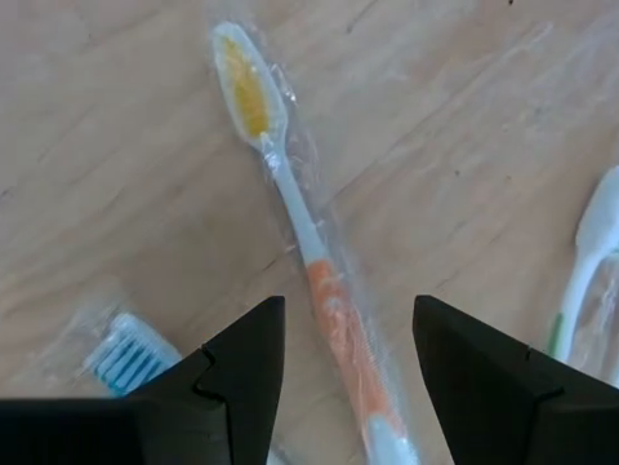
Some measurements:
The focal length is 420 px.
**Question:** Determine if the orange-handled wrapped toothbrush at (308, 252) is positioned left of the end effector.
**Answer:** yes

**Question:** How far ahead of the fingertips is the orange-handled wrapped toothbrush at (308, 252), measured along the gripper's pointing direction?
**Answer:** 15 mm or so.

